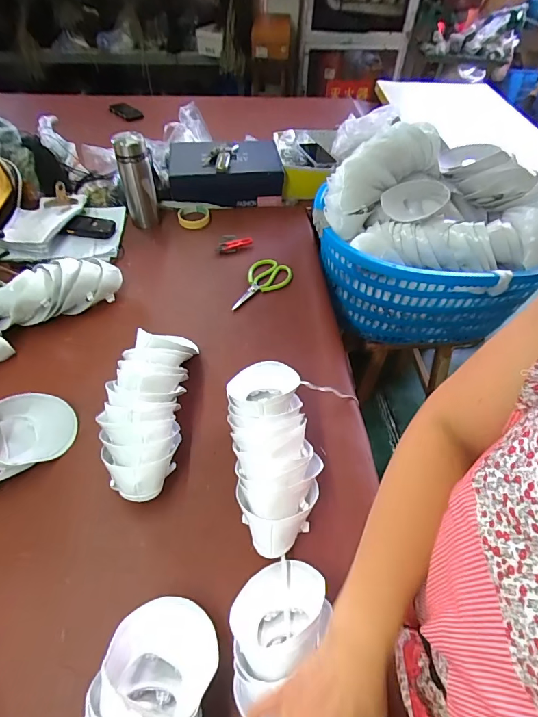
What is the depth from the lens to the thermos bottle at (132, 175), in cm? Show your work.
Opposite edges: (125, 131), (149, 229)
Physical size across the view: about 26.0 cm
Size in the image = sqrt((149 - 125)^2 + (229 - 131)^2) = 101 px
Focal length: about 400 px
Distance from the camera = focal length * physical size / size in the image = 400 * 26.0 / 101 = 103.0 cm
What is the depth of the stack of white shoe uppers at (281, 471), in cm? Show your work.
Opposite edges: (265, 361), (285, 559)
Physical size across the view: about 31.4 cm
Size in the image = sqrt((285 - 265)^2 + (559 - 361)^2) = 199 px
Distance from the camera = focal length * physical size / size in the image = 400 * 31.4 / 199 = 63.1 cm
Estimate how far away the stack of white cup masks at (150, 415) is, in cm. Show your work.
Opposite edges: (160, 334), (126, 500)
Physical size across the view: about 29.5 cm
Size in the image = sqrt((160 - 126)^2 + (500 - 334)^2) = 169 px
Distance from the camera = focal length * physical size / size in the image = 400 * 29.5 / 169 = 69.8 cm
